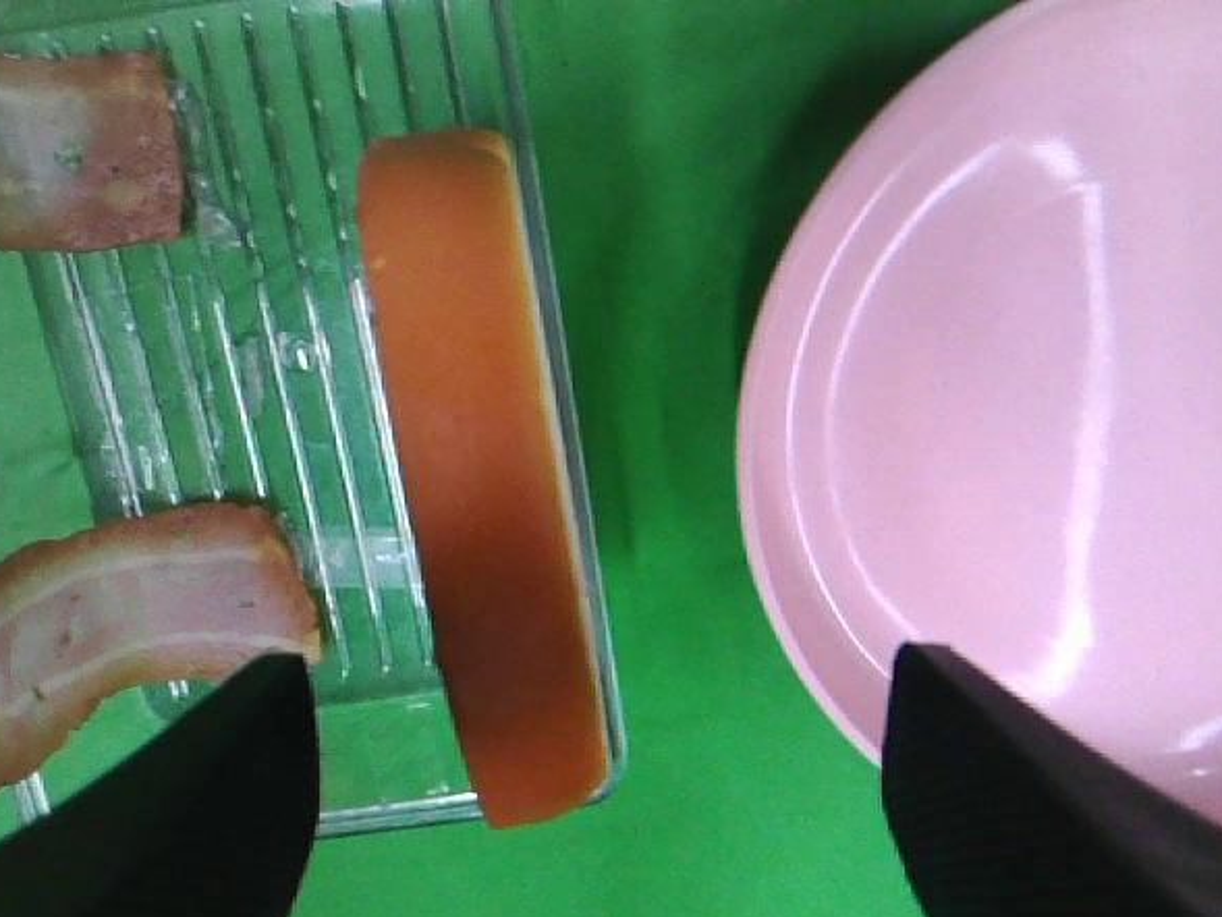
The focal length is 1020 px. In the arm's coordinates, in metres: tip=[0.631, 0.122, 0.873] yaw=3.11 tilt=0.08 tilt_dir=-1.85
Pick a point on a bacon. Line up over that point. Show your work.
Bacon: at (183, 592)
Spot straight below the gripper: (577, 425)
Offset right in the image ≈ -0.099 m
Offset up in the image ≈ -0.045 m
Image right, in the arm's axes = (cos(yaw), sin(yaw)) = (cos(3.11), sin(3.11)) = (-1.000, 0.032)
Image up, in the arm's axes = (-sin(yaw), cos(yaw)) = (-0.032, -1.000)
Move = offset right × image right + offset up × image up = -0.099 × (-1.000, 0.032) + (-0.045) × (-0.032, -1.000) = (0.100, 0.042) m
Target = tip + move = (0.631, 0.122) + (0.100, 0.042) = (0.731, 0.164) m
Length of the move = √(0.100² + 0.042²) = 0.108 m
Lined up to begin with (within 0.02 m)? 0.108 ≥ 0.02, so no
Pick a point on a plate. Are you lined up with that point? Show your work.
Plate: at (1005, 388)
Spot straight below the gripper: (577, 425)
Offset right in the image ≈ 0.104 m
Offset up in the image ≈ 0.012 m
Image right, in the arm's axes = (cos(yaw), sin(yaw)) = (cos(3.11), sin(3.11)) = (-1.000, 0.032)
Image up, in the arm's axes = (-sin(yaw), cos(yaw)) = (-0.032, -1.000)
Move = offset right × image right + offset up × image up = 0.104 × (-1.000, 0.032) + 0.012 × (-0.032, -1.000) = (-0.104, -0.009) m
Target = tip + move = (0.631, 0.122) + (-0.104, -0.009) = (0.527, 0.113) m
Length of the move = √((-0.104)² + (-0.009)²) = 0.104 m
Lined up (within 0.02 m)? 0.104 ≥ 0.02, so no
